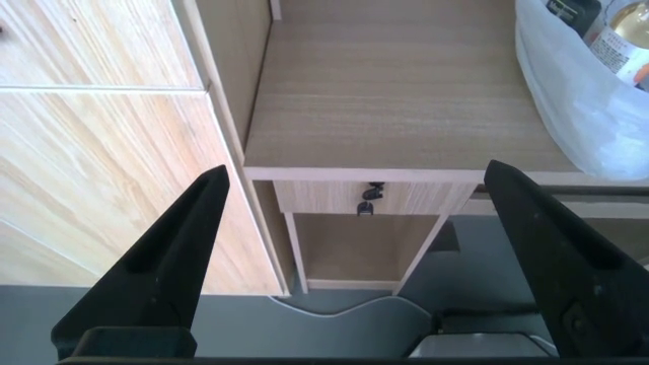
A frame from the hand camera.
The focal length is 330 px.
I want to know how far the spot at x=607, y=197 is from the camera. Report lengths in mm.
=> 511 mm
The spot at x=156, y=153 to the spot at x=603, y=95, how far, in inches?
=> 20.2 in
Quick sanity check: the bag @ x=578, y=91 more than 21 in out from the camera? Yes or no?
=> no
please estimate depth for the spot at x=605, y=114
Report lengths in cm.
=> 36.1 cm
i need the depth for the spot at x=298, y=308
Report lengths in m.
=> 1.016 m
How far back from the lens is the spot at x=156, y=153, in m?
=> 0.420 m
